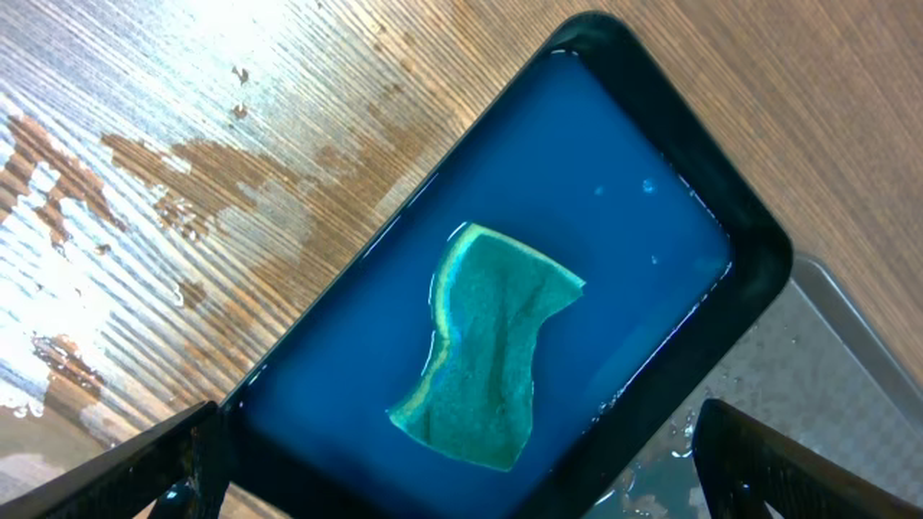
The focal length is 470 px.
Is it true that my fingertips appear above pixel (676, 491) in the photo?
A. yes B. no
A. yes
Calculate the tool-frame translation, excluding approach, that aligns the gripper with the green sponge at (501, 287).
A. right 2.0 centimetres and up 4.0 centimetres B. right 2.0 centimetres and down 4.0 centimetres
B. right 2.0 centimetres and down 4.0 centimetres
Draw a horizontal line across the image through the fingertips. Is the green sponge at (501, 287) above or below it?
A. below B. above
B. above
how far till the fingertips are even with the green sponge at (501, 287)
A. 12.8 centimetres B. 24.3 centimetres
A. 12.8 centimetres
